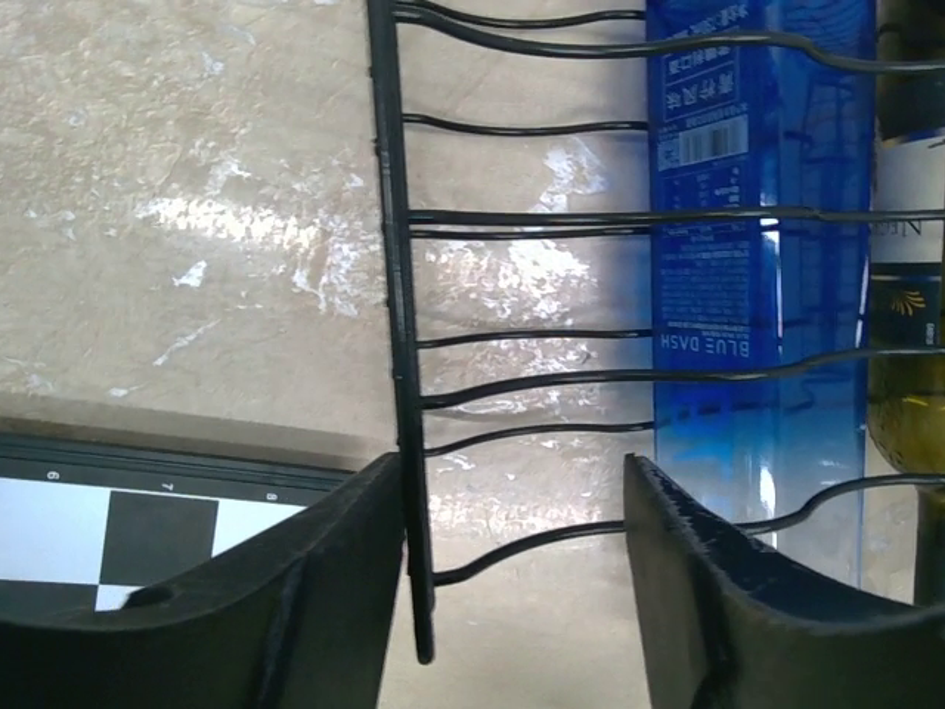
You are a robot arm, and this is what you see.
> Quick one: lateral offset from the jaws to the rack @ (464,225)?
23 mm left
> How far to the left or right of where the gripper is pointing is the blue bottle @ (759,117)?
75 mm right
> Robot self-check: advance 180 mm in gripper direction; still short of the blue bottle @ (759,117)? Yes or no?
No
